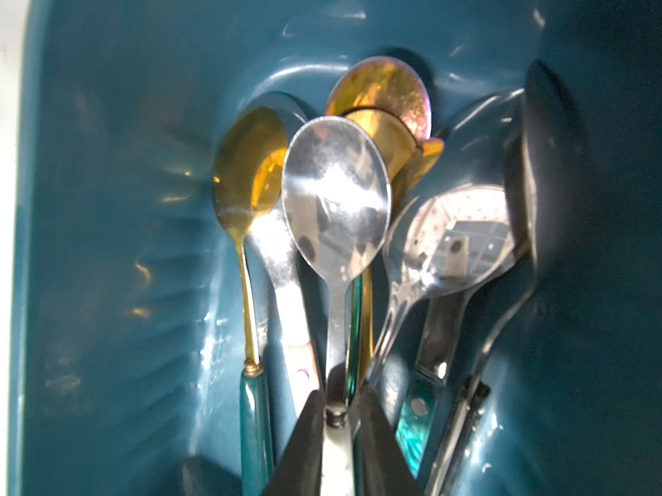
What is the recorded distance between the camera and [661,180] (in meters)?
0.064

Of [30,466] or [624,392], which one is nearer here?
[624,392]

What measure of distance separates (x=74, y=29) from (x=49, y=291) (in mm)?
67

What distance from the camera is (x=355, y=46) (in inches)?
3.96

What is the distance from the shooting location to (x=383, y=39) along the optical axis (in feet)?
0.319

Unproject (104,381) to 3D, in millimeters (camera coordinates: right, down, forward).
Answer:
(-83, 46, 102)

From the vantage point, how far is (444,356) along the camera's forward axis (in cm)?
10.0

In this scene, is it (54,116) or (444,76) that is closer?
(54,116)

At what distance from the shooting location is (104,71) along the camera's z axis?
79 millimetres

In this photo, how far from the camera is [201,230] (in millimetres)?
126

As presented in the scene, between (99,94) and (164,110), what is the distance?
0.063 ft

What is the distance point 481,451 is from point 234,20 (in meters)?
0.175

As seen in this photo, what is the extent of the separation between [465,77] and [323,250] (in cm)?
7.3

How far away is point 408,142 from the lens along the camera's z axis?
0.300 feet

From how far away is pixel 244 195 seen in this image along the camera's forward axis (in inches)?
4.09

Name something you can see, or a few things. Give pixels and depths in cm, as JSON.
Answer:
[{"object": "spoon", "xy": [335, 201], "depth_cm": 8.5}]

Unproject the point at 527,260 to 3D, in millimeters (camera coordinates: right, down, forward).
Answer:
(66, 4, 93)
